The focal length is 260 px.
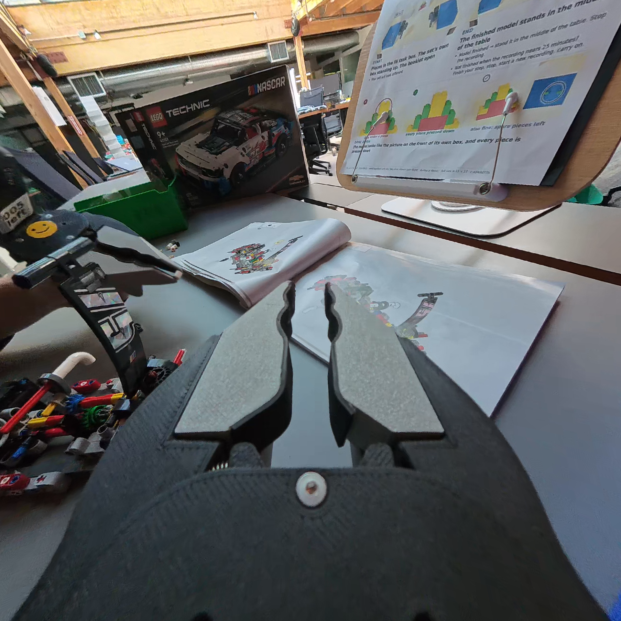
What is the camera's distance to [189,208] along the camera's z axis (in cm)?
82.5

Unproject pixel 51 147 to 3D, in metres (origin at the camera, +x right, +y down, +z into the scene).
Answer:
(-4.638, -2.915, 4.673)

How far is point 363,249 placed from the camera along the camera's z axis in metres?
0.372

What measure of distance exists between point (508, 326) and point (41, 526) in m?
0.366

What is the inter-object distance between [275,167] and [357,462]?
0.778 meters

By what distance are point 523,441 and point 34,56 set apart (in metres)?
7.869

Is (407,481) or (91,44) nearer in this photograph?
(407,481)

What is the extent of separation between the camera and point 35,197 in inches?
11.04

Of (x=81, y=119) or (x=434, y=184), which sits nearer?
(x=434, y=184)

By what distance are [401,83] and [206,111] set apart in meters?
0.537

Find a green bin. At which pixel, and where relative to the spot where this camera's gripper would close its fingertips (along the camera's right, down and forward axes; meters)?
[134,208], offset (-0.394, -0.215, 0.431)

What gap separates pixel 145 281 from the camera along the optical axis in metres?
0.291

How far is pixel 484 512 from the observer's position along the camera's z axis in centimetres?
4.7

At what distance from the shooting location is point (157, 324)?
1.110 ft

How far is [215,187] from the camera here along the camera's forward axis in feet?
2.563

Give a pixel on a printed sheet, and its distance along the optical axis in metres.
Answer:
[470, 101], 0.292 metres

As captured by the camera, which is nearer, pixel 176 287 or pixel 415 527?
pixel 415 527

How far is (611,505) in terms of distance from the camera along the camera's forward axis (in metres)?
0.125

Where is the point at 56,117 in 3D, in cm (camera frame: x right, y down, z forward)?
(-367.5, -279.9, 377.3)
